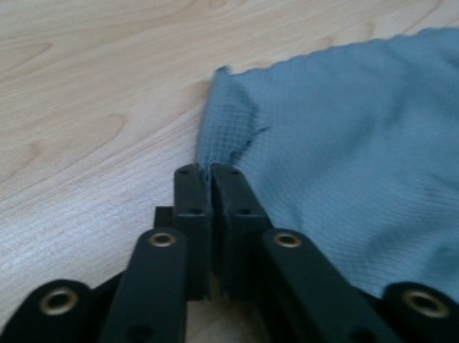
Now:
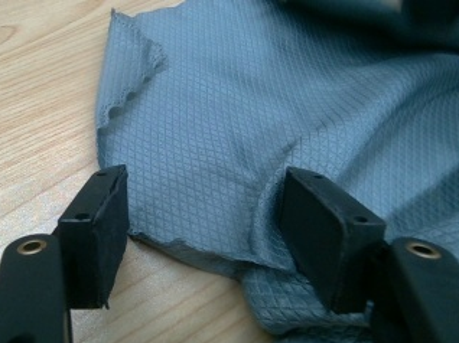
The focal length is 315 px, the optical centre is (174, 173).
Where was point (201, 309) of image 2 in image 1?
out of view
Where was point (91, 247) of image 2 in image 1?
on the gripper
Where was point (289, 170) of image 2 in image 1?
on the gripper
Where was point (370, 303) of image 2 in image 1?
on the gripper
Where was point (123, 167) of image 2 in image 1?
on the gripper
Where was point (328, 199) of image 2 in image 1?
on the gripper
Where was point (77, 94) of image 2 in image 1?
hidden
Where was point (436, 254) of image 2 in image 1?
on the gripper
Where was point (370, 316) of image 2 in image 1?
on the gripper
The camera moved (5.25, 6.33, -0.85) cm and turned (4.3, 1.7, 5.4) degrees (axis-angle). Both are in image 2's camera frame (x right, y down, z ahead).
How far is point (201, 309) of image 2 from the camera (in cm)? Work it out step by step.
Same point in image 1: out of view, so can't triangulate
Depth by eye ≈ 9.6 cm
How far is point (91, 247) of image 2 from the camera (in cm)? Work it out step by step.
Same point in image 1: it moves with the camera, so can't triangulate
Depth by eye ≈ 6.7 cm
